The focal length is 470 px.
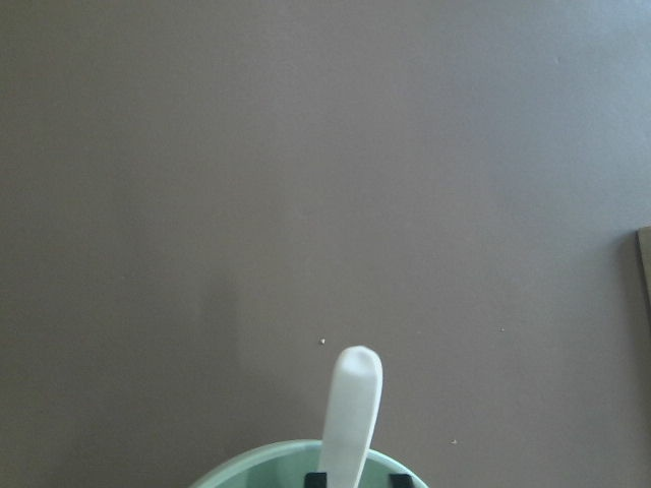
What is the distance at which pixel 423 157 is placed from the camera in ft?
0.901

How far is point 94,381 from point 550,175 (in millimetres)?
286

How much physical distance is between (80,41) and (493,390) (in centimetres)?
27.8

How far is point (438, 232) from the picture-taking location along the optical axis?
0.888ft

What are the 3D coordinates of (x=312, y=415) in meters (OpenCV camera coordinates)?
(-0.006, 0.082, 0.231)

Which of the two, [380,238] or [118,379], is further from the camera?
[380,238]

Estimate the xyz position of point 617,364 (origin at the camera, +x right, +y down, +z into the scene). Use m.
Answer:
(0.188, 0.076, 0.303)

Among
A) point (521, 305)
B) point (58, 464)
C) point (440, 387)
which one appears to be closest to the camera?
point (58, 464)

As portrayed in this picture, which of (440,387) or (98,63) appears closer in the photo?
(98,63)

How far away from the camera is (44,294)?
0.652ft

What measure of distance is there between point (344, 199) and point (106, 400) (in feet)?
0.482

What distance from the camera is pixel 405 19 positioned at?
0.932 ft

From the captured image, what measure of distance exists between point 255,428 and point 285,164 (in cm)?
13.0

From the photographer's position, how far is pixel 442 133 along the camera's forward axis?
0.282 meters

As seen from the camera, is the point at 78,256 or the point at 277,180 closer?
the point at 78,256

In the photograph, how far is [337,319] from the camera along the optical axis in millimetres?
242

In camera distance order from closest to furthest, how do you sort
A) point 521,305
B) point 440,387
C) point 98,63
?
point 98,63 → point 440,387 → point 521,305

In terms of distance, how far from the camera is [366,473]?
195mm

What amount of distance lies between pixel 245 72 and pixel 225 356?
0.143 metres

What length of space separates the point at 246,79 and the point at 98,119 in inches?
2.93

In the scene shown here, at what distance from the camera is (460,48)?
296 millimetres

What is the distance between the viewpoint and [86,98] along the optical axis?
0.215 meters

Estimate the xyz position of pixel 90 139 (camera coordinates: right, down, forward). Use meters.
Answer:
(-0.107, -0.048, 0.213)
